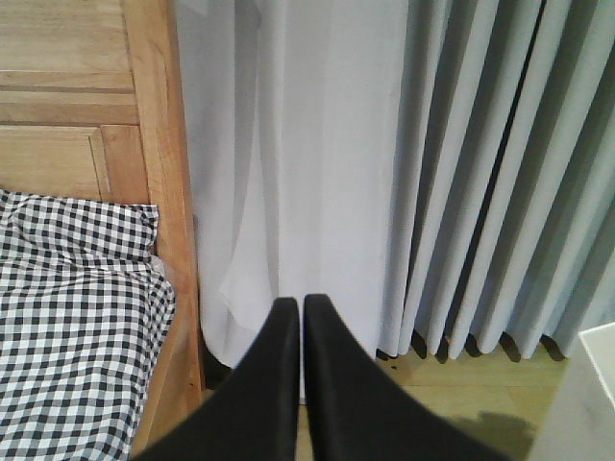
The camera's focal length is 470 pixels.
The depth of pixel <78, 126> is 78.3 centimetres.
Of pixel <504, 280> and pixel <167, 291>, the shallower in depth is pixel <167, 291>.
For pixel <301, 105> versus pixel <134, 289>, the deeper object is pixel <301, 105>.
